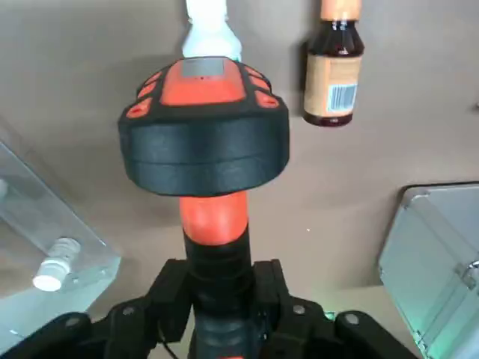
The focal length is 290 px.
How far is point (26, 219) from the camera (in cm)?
33.6
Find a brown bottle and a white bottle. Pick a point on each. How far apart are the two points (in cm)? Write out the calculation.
Brown bottle: pixel (337, 46), depth ≈ 22.0 cm
White bottle: pixel (210, 37), depth ≈ 21.0 cm
Gap across the image ≈ 9.6 cm
Depth gap = 22.0 - 21.0 = 1.0 cm
Distance = √(gap across the image² + depth gap²) = √(9.6² + 1.0²) = 9.7 cm
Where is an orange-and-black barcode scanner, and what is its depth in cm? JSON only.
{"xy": [205, 126], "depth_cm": 7.9}
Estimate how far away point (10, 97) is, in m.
0.257
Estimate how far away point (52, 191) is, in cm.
31.6
